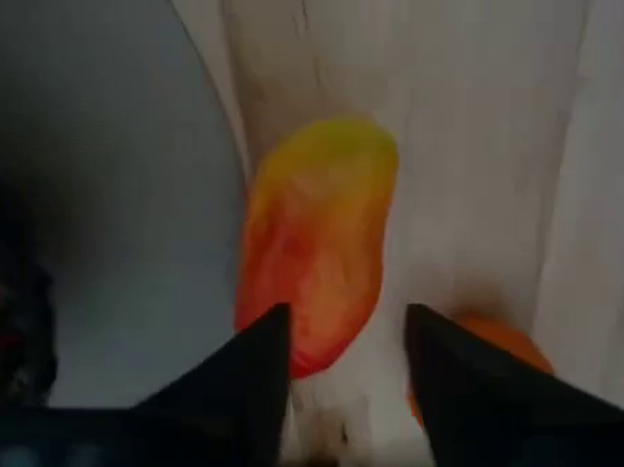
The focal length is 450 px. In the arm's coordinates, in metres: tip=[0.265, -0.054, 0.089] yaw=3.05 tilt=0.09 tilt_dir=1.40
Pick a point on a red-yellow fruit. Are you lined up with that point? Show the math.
Red-yellow fruit: pixel (313, 247)
Where the gripper would land: (346, 248)
Error right in the picture ≈ -0.012 m
Error up in the picture ≈ 0.000 m
Picture right, in the arm's axes = (cos(yaw), sin(yaw)) = (cos(3.05), sin(3.05)) = (-0.996, 0.091)
Picture up, in the arm's axes = (-sin(yaw), cos(yaw)) = (-0.091, -0.996)
Move = error right × picture right + error up × picture up = -0.012 × (-0.996, 0.091) + 0.000 × (-0.091, -0.996) = (0.012, -0.001) m
Goal = tip + move = (0.265, -0.054) + (0.012, -0.001) = (0.277, -0.055) m
Length of the move = √(0.012² + (-0.001)²) = 0.012 m
Lined up (within 0.02 m)? 0.012 < 0.02, so yes
